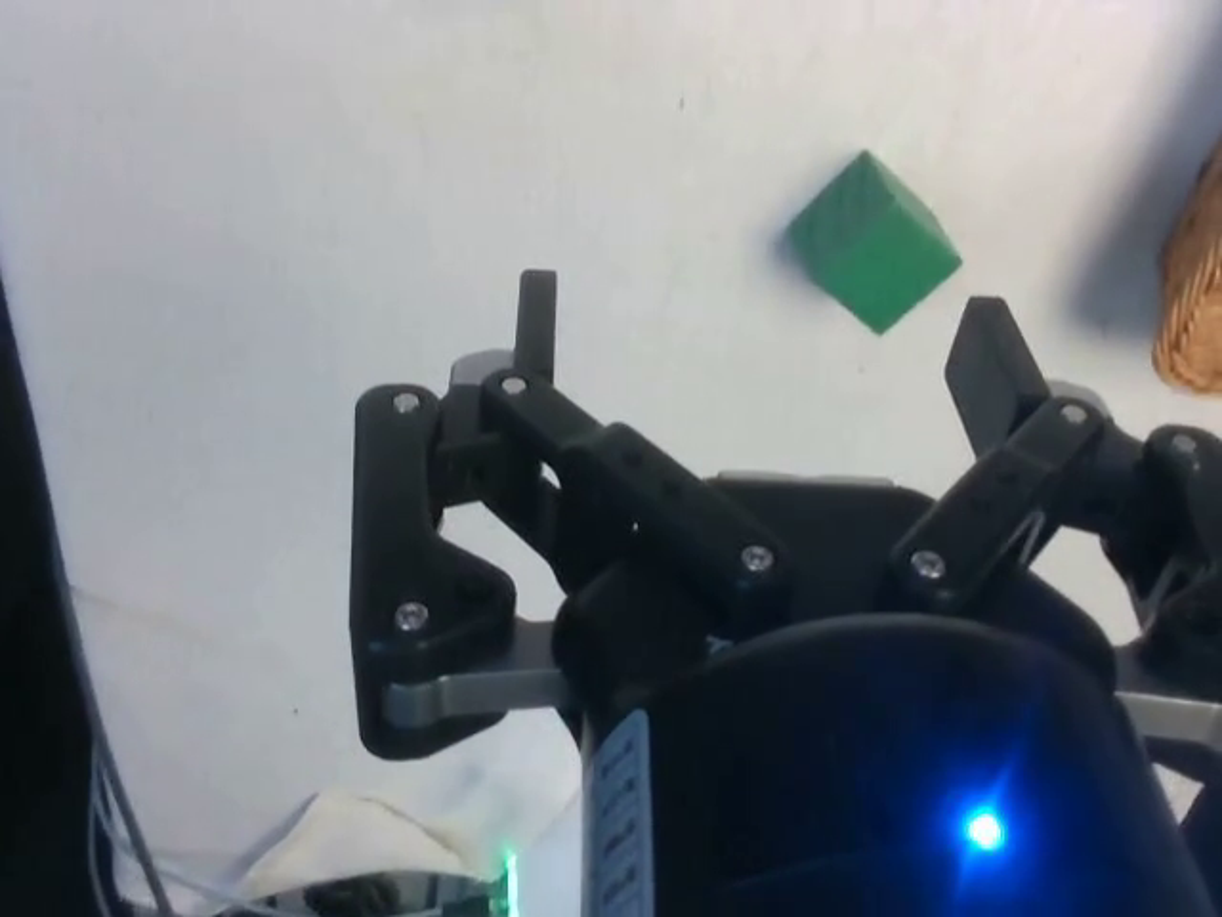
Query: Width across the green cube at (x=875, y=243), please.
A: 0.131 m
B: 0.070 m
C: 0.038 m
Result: B
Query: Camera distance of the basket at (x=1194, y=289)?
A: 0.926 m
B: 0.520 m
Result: B
